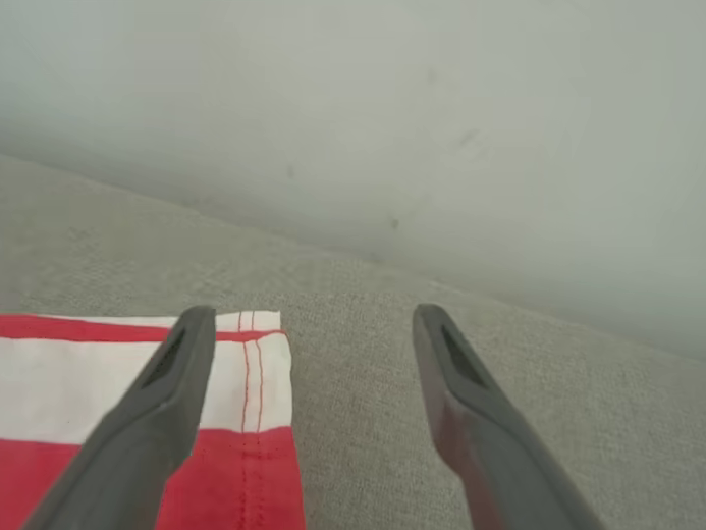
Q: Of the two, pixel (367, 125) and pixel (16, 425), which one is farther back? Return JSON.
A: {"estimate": "pixel (367, 125)"}
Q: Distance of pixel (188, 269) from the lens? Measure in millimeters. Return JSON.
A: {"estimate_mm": 226}
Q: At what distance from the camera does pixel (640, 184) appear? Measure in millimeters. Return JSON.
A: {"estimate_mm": 294}
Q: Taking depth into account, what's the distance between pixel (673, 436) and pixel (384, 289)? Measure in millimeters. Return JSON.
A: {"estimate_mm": 137}
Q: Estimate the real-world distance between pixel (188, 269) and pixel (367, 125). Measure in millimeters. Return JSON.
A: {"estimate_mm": 157}
